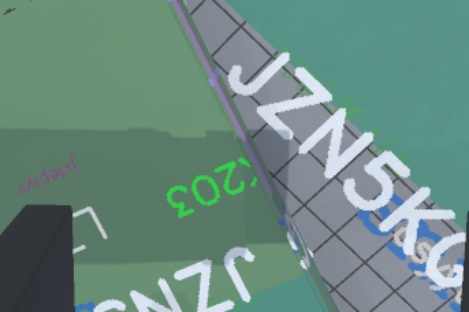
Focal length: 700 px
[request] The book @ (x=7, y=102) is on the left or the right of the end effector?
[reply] left
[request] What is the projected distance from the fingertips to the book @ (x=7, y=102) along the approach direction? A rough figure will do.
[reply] 5 centimeters
